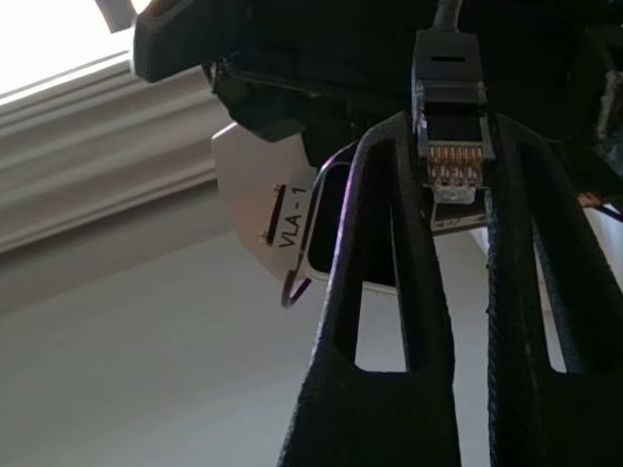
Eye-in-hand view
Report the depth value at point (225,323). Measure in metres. 2.428 metres
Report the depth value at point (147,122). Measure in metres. 2.509 metres
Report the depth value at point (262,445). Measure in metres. 2.048 metres
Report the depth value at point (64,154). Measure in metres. 2.524 metres
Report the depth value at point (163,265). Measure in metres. 2.736 metres
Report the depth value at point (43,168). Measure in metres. 2.534 metres
